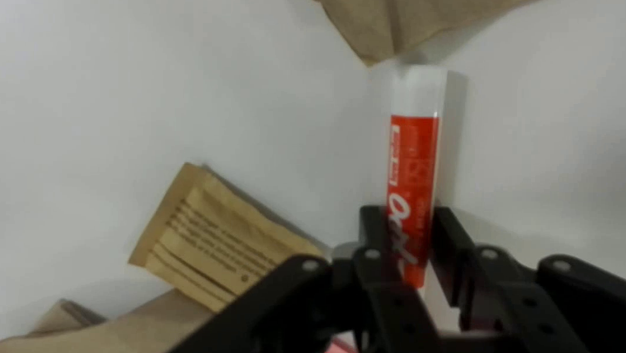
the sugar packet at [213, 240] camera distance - 6.6 inches
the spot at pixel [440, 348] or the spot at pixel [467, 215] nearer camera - the spot at pixel [440, 348]
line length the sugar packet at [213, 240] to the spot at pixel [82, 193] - 2.1 inches
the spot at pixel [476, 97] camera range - 6.3 inches
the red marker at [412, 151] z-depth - 5.9 inches
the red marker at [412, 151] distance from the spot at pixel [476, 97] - 1.4 inches
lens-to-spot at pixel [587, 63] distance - 6.2 inches
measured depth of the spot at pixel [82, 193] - 6.5 inches
